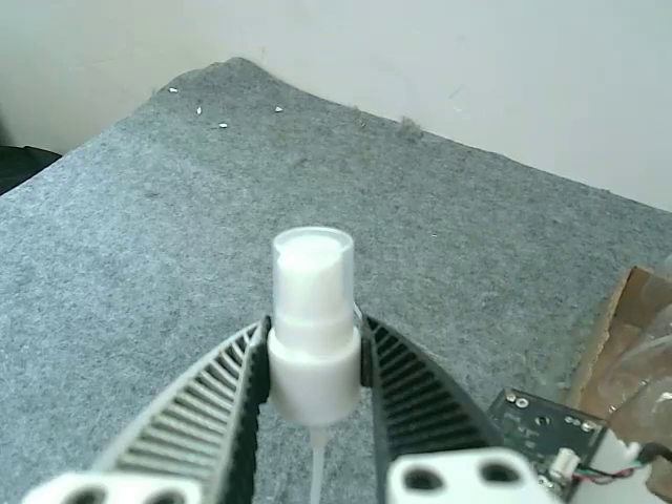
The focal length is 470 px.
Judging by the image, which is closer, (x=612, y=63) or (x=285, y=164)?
(x=612, y=63)

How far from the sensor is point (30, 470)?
282mm

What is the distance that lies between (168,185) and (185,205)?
0.04 m

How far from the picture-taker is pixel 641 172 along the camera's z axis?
1.467 ft

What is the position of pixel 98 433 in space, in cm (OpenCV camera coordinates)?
(-14.8, 11.3, 29.9)

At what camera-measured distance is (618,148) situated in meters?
0.44

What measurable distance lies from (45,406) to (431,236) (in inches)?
12.54

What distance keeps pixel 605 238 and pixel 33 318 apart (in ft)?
1.57

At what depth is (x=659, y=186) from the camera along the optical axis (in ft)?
1.46

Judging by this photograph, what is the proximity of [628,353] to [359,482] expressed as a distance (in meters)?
0.22

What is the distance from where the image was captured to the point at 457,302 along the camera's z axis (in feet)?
1.23

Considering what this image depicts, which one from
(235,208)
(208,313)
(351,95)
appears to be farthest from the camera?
(351,95)

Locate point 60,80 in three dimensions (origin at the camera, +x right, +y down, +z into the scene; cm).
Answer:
(-48.5, -30.8, 84.2)

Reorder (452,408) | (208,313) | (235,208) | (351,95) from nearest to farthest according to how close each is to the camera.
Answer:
(452,408)
(208,313)
(235,208)
(351,95)

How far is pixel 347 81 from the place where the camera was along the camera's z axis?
54.2 centimetres

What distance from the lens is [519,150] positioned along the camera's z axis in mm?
494

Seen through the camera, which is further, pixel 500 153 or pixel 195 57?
pixel 195 57

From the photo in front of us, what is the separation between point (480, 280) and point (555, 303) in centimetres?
6.0

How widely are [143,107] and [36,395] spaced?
353mm

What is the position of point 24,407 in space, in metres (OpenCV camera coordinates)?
(-0.201, 0.100, 0.307)

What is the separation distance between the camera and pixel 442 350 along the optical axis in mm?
345

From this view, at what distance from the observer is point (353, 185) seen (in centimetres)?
46.7

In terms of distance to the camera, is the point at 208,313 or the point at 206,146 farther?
the point at 206,146
